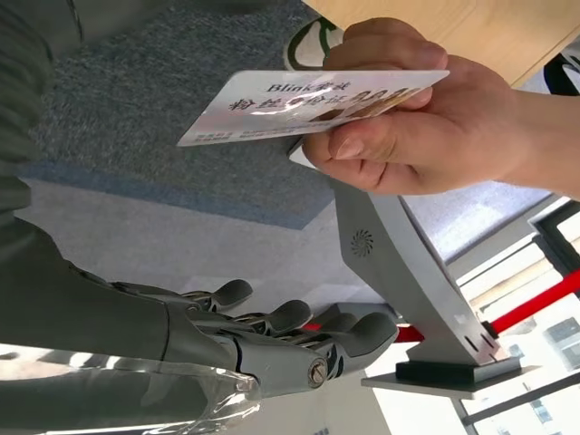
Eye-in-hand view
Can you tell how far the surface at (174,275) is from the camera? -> 210.3cm
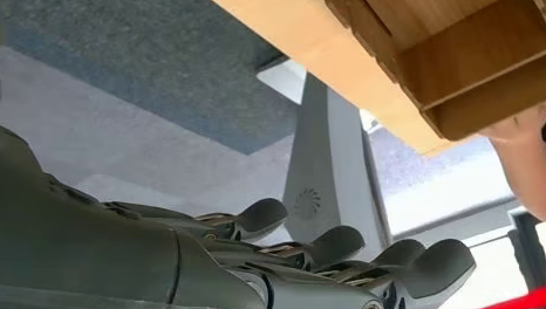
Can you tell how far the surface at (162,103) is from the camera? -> 185.4cm
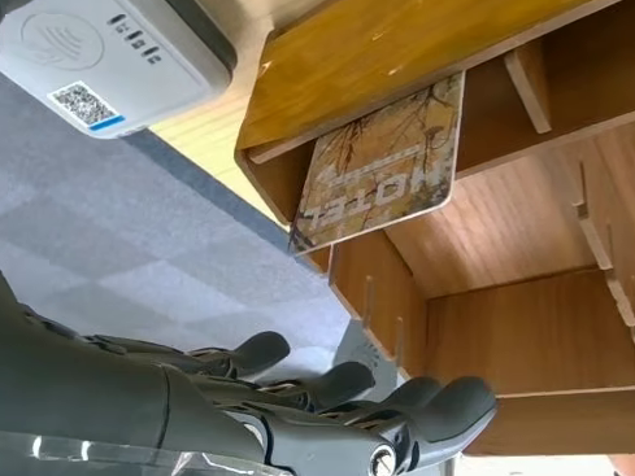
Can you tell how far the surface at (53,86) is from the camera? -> 22.9cm
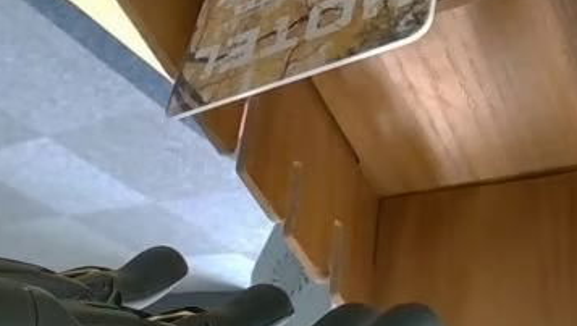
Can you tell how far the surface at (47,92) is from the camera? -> 193.1cm
